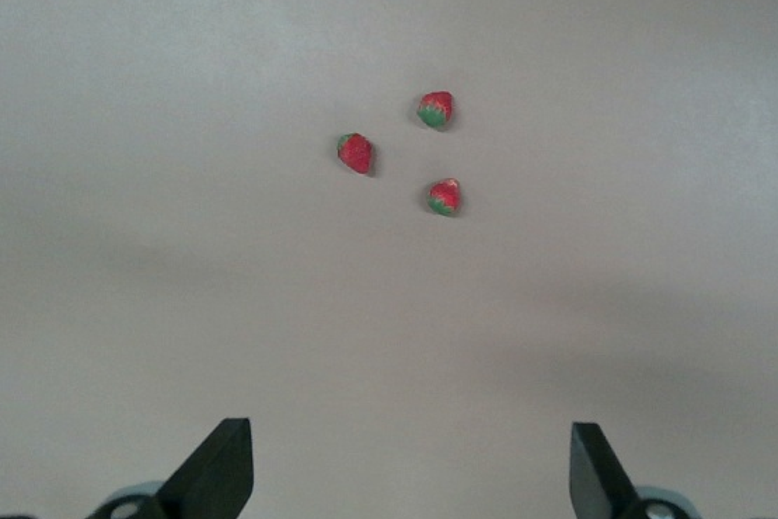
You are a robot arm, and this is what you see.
Checking: how far is the strawberry located at (435, 108) from my camera right now? In centimetres, please. -> 50.3
What vertical offset, in the gripper frame, lies between the strawberry located at (435, 108) and the gripper's approach axis? In centimetres, please. -> 13.8 up
